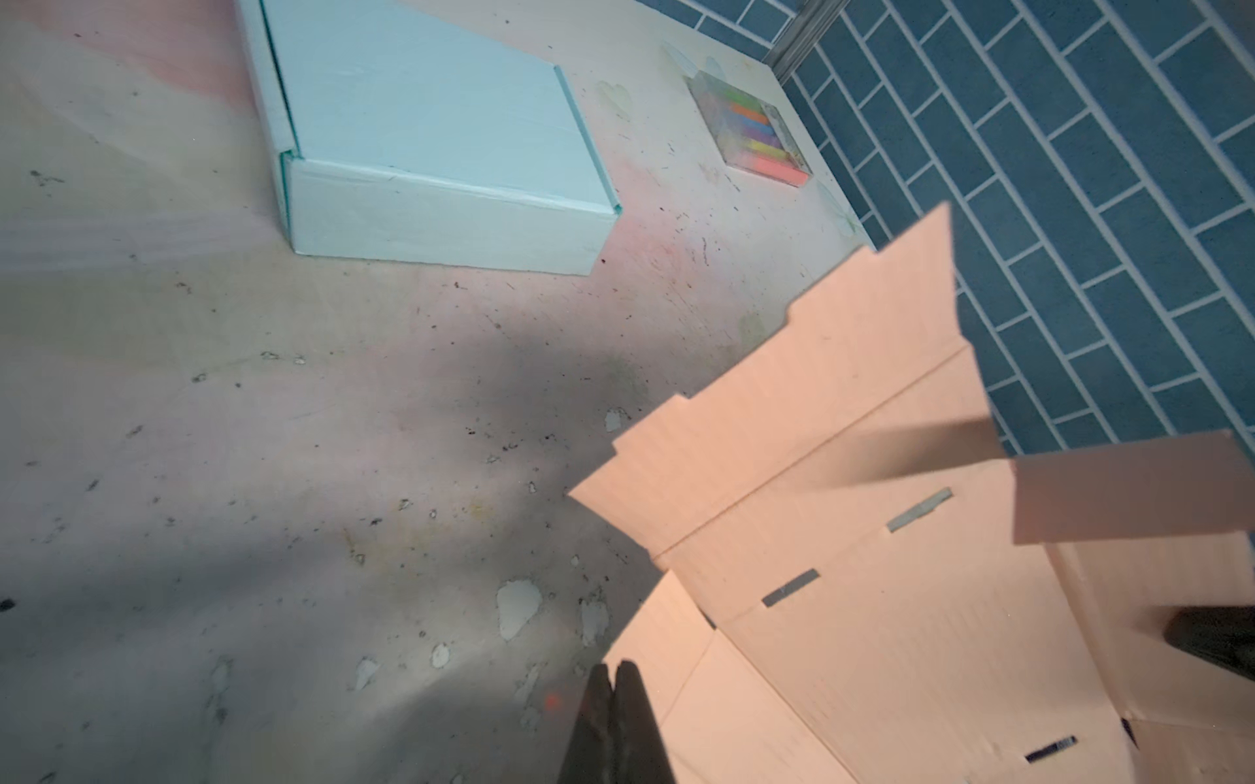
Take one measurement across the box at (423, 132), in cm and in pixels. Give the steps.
Real size ≈ 15.4 cm
Edge pixels: (263, 120), (593, 145)
Apparent size = √((593 − 263)² + (145 − 120)²) = 331 px
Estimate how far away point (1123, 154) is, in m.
0.466
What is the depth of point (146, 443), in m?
0.137
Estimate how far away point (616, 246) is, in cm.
29.7
